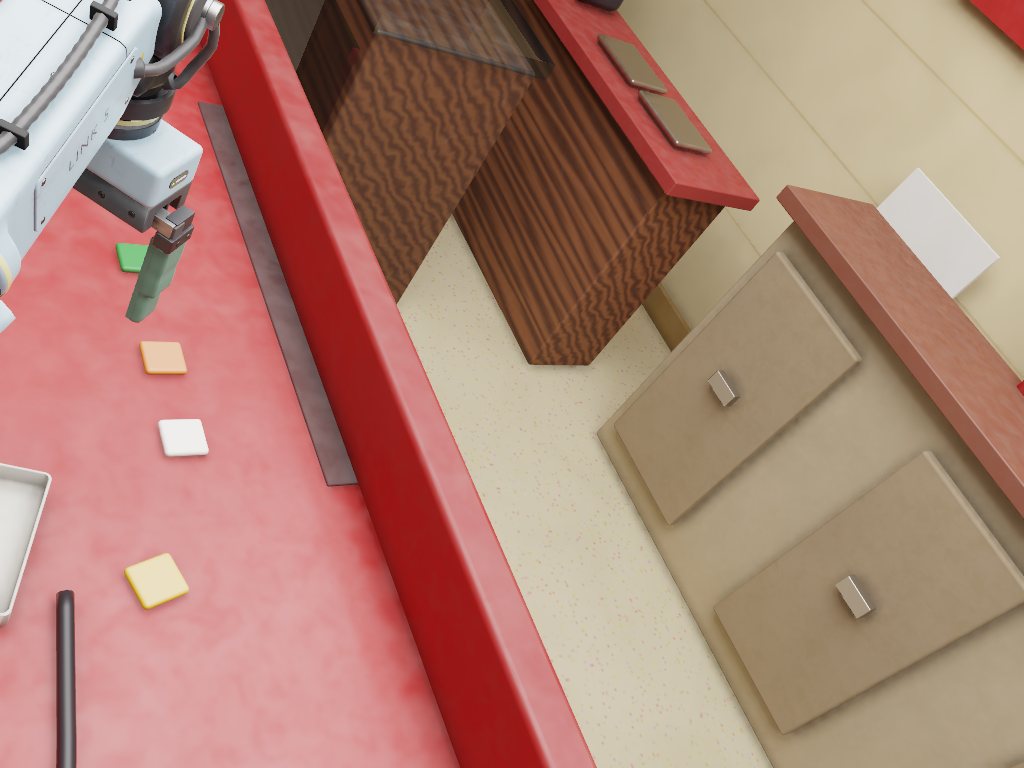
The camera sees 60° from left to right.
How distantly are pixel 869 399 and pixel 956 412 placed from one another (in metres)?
0.27

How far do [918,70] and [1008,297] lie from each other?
81.8 cm

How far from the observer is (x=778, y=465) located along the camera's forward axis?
2.55 meters

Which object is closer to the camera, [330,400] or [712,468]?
[330,400]

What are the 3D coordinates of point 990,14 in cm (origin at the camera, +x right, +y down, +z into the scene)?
(144.8, -111.8, 270.4)

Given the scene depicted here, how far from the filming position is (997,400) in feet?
7.24

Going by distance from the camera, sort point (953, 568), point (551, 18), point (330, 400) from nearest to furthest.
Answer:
point (330, 400), point (953, 568), point (551, 18)

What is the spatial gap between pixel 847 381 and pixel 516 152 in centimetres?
148.6

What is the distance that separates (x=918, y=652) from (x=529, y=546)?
1.06 meters

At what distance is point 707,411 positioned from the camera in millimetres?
2696

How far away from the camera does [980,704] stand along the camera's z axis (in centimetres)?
211.0

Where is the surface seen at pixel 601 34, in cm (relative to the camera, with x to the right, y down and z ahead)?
(29.8, -116.5, 297.7)

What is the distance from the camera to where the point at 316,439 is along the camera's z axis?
3.734 ft

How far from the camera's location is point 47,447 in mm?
954

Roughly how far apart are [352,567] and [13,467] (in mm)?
372

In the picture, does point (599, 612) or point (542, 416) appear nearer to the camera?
point (599, 612)

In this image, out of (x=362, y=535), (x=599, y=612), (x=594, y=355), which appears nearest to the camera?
(x=362, y=535)

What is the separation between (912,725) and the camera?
7.348 ft

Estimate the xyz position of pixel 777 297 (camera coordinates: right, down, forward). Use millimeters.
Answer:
(743, -242, 2501)

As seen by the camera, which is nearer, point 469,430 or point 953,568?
point 953,568

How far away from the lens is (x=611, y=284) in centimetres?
297.5

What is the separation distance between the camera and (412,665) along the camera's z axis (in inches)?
39.66

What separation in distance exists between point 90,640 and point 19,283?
1.523 feet
